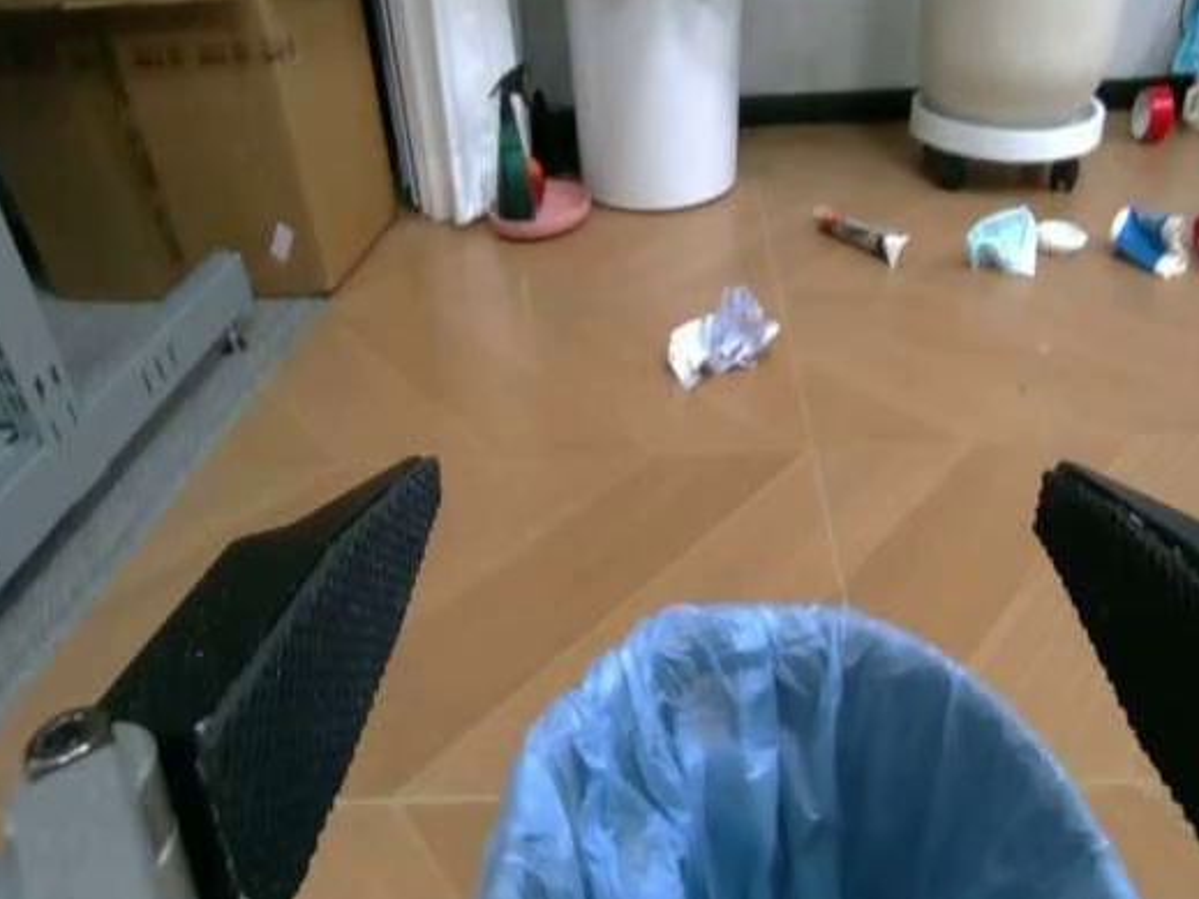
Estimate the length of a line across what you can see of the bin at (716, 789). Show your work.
Physical size ≈ 22.6 cm
Edge pixels: (508, 791), (1074, 787)
Apparent size = √((1074 − 508)² + (791 − 787)²) = 566 px
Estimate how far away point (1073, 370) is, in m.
1.000
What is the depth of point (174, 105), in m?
1.097
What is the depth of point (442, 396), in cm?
100.1
